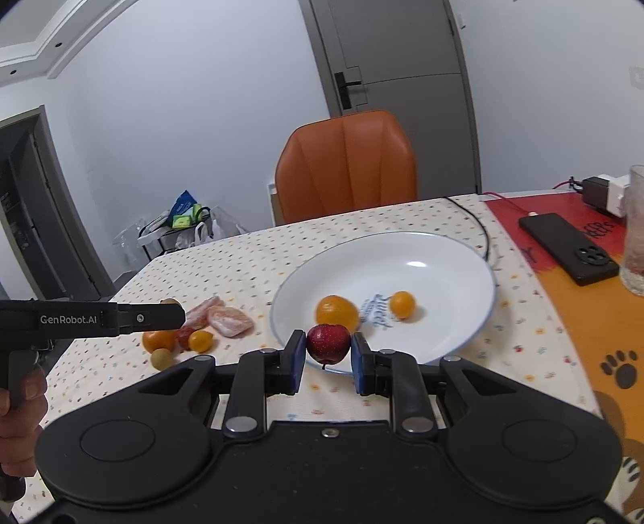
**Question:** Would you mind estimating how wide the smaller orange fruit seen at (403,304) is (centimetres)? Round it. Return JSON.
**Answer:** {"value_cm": 3}

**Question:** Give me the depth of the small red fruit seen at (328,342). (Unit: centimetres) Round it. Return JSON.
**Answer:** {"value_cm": 12}

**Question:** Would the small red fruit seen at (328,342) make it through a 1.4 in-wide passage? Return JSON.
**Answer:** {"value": true}

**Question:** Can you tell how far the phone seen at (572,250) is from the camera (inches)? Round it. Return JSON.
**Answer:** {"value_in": 11}

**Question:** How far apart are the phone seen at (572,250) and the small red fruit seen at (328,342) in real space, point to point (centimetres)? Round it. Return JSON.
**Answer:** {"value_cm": 33}

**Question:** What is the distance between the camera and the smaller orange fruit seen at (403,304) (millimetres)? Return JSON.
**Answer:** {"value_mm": 262}

